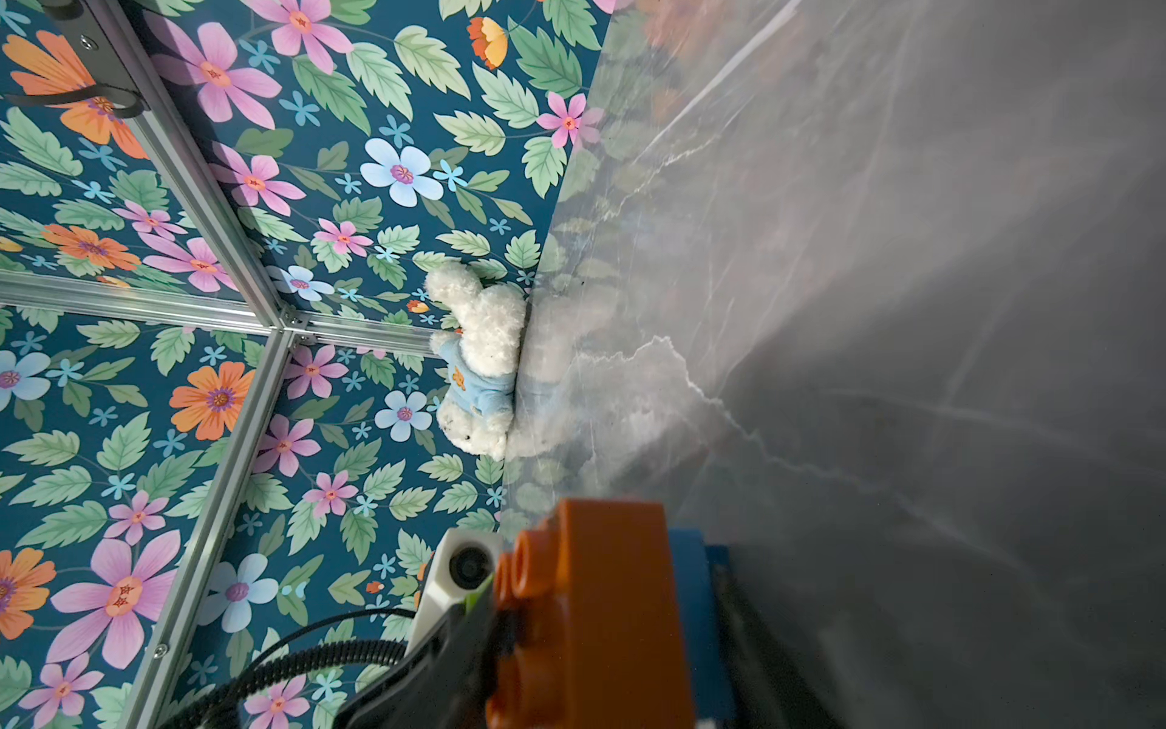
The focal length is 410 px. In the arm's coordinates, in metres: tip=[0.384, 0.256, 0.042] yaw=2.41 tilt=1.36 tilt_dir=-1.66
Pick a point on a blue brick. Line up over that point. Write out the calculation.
Blue brick: at (695, 599)
Where the gripper would land: (728, 586)
Error right in the image ≈ 0.016 m (measured parallel to the ground, though from here the point appears left of the landing spot)
Error up in the image ≈ -0.002 m
Image right, in the arm's axes = (cos(yaw), sin(yaw)) = (cos(2.41), sin(2.41)) = (-0.744, 0.668)
Image up, in the arm's axes = (-sin(yaw), cos(yaw)) = (-0.668, -0.744)
Move = error right · image right + error up · image up = 0.016 · (-0.744, 0.668) + (-0.002) · (-0.668, -0.744) = (-0.011, 0.012) m
New position = tip + move = (0.384, 0.256) + (-0.011, 0.012) = (0.373, 0.268) m
Distance to move = √((-0.011)² + 0.012²) = 0.016 m
Lined up before moving (within 0.02 m)? 0.016 < 0.02, so yes
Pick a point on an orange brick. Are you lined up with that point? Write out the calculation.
Orange brick: at (593, 617)
Where the gripper would land: (728, 586)
Error right in the image ≈ 0.029 m (measured parallel to the ground, though from here the point appears left of the landing spot)
Error up in the image ≈ -0.002 m
Image right, in the arm's axes = (cos(yaw), sin(yaw)) = (cos(2.41), sin(2.41)) = (-0.744, 0.668)
Image up, in the arm's axes = (-sin(yaw), cos(yaw)) = (-0.668, -0.744)
Move = error right · image right + error up · image up = 0.029 · (-0.744, 0.668) + (-0.002) · (-0.668, -0.744) = (-0.020, 0.021) m
New position = tip + move = (0.384, 0.256) + (-0.020, 0.021) = (0.364, 0.277) m
Distance to move = √((-0.020)² + 0.021²) = 0.029 m
Lined up (within 0.02 m)? 0.029 ≥ 0.02, so no
